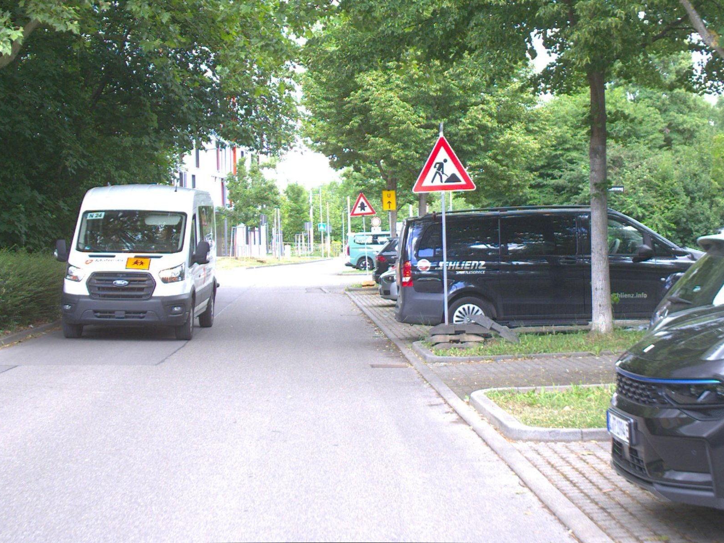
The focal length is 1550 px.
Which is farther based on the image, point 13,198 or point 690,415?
point 13,198

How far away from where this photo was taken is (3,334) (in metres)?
22.5

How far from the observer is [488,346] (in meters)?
20.1

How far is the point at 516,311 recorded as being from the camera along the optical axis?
2238cm

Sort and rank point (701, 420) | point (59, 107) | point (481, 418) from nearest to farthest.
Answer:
point (701, 420), point (481, 418), point (59, 107)

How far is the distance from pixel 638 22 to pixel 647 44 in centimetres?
90

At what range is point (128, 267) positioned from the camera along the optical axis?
23664mm

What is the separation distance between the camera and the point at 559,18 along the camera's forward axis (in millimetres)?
17607

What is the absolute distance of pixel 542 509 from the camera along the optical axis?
353 inches

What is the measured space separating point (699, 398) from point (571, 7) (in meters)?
10.7

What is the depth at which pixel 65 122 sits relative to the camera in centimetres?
3184

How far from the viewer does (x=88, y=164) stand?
104 feet

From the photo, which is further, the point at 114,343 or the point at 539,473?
the point at 114,343

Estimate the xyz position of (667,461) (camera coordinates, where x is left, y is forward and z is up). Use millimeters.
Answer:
(-1403, 7148, -866)

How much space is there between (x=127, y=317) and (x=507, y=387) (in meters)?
9.51

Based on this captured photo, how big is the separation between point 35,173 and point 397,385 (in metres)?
17.5

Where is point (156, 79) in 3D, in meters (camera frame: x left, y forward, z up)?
(4.63, 34.74, 4.28)

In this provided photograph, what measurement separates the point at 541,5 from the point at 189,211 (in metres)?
8.55

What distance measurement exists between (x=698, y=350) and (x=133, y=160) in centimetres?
2722

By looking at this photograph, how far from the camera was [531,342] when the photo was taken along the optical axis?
20255 mm

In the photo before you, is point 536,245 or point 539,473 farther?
point 536,245

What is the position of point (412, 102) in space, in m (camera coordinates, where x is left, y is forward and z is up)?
(-1.48, 45.45, 4.92)

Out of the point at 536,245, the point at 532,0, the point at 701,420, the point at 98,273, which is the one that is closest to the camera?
the point at 701,420
